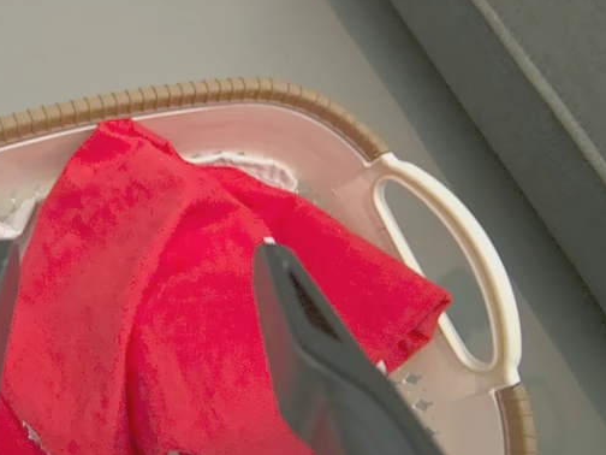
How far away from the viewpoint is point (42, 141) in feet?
0.759

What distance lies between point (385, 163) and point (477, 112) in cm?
24.0

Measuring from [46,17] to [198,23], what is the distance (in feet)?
0.416

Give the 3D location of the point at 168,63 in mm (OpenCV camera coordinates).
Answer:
(-102, -130, 454)

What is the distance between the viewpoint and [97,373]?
0.601 ft

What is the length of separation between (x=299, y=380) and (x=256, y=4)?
1.596 ft

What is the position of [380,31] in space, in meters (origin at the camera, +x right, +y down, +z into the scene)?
(0.067, -0.178, 0.577)

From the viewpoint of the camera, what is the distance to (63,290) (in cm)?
21.3

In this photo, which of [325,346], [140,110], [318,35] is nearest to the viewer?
[325,346]

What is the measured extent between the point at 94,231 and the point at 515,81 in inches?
13.33

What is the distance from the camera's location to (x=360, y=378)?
0.083m

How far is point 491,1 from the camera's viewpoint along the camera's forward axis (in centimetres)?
44.7

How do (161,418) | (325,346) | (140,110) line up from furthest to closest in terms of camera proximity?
(140,110) > (161,418) > (325,346)

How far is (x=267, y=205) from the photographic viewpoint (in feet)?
0.980

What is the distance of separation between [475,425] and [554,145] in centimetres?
23.9

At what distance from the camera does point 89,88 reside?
41.2 centimetres

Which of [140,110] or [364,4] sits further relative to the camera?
[364,4]

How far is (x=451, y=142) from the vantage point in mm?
559

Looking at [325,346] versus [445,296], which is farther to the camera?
[445,296]

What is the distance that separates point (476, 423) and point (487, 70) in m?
0.280

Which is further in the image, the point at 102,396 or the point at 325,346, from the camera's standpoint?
the point at 102,396

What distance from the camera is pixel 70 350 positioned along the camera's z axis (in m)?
0.194

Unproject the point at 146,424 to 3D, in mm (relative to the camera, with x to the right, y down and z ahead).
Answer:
(-48, 63, 181)
